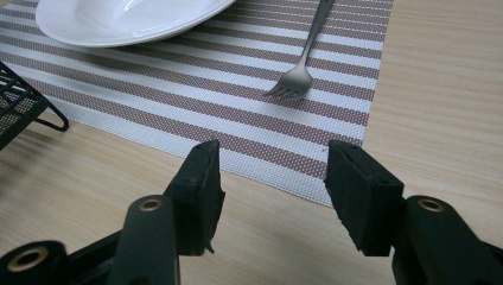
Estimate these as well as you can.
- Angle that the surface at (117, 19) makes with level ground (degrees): 4
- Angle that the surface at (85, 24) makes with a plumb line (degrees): 51
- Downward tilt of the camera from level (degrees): 55
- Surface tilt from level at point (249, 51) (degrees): 0
